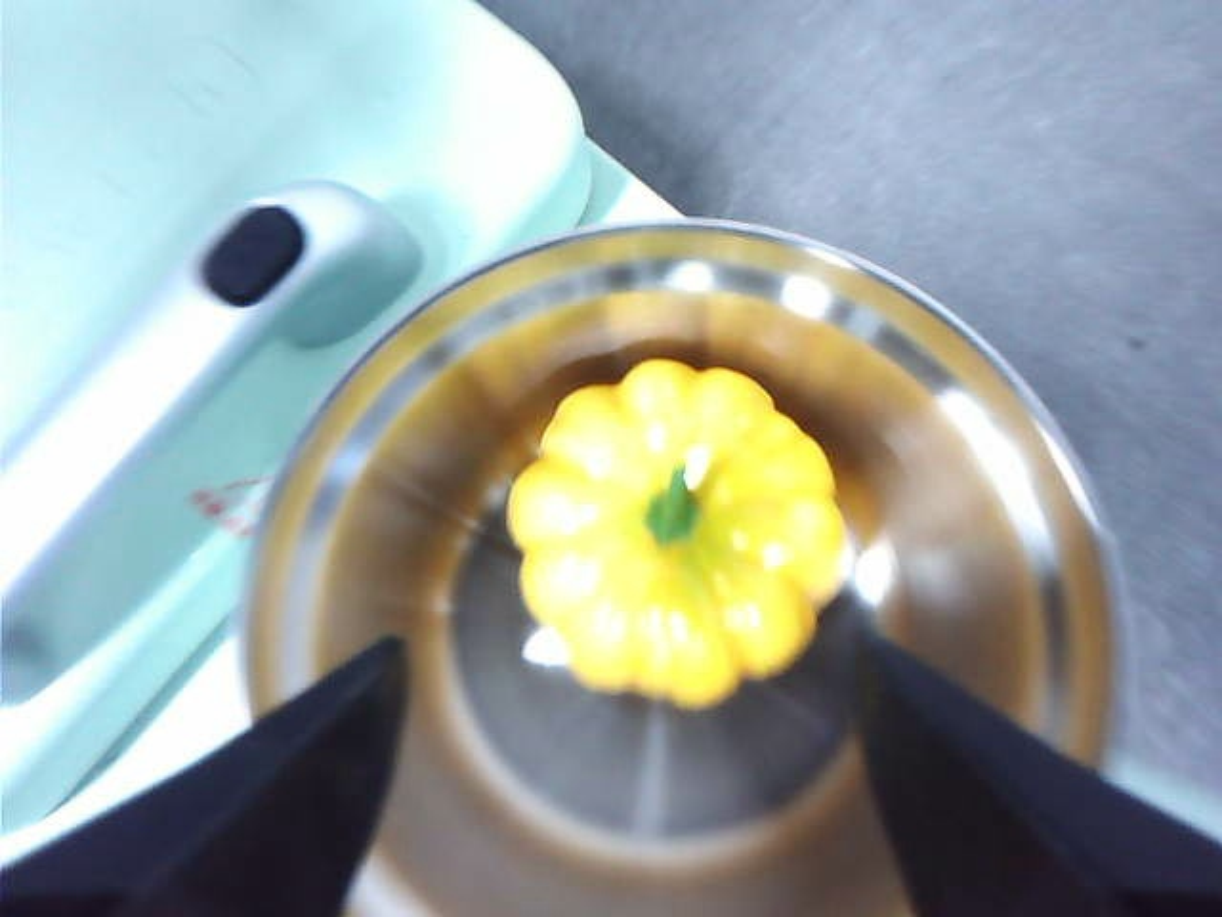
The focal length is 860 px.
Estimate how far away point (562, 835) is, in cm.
20.5
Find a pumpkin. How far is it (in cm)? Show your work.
Location: (680, 528)
Endpoints: (527, 606), (824, 458)
Size in the image = sqrt((824 - 527)^2 + (606 - 458)^2) = 332 px
Actual size: about 7.4 cm
Depth = focal length * actual size / size in the image = 860 * 7.4 / 332 = 19.2 cm
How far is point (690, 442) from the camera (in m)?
0.187
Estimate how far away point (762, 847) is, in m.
0.205
